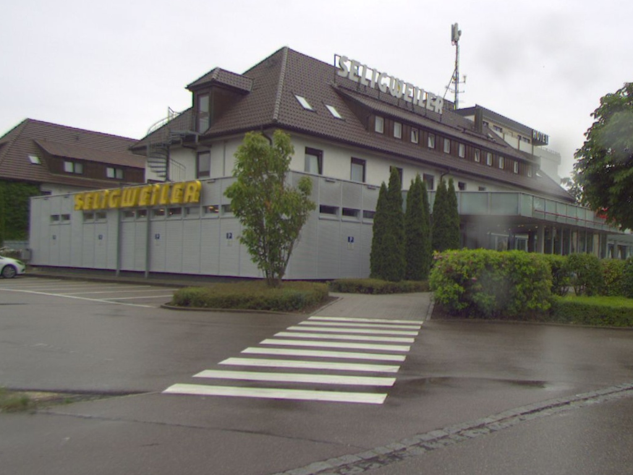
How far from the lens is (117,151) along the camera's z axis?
196 feet

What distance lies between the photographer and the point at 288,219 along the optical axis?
15.3m

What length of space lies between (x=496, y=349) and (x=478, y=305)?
427 cm

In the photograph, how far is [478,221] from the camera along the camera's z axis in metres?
30.0

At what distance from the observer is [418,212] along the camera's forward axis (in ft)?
70.6

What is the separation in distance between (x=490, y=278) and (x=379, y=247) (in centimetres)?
719

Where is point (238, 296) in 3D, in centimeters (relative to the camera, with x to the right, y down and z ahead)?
(-175, 130, 1410)

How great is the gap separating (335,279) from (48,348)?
11581 mm

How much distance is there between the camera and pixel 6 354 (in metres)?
8.53

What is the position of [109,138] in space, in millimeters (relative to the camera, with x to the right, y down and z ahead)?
(-19641, -9074, 60872)

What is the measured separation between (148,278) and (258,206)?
12.6 metres

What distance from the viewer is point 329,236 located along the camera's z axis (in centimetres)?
2204

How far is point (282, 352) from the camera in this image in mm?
8767

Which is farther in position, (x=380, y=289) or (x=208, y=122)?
(x=208, y=122)

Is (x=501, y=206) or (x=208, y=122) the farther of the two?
(x=208, y=122)

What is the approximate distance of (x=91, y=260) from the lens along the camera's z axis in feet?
98.6

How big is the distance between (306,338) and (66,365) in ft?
12.1

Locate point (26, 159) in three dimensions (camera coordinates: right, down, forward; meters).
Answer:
(-22.98, -5.93, 51.40)

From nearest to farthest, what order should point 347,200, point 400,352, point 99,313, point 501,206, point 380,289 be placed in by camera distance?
point 400,352 → point 99,313 → point 380,289 → point 347,200 → point 501,206

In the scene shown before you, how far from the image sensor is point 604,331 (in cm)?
1148

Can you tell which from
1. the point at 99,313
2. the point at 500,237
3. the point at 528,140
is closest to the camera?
the point at 99,313

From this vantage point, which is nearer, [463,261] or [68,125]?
[463,261]

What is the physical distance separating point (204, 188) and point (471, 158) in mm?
21527
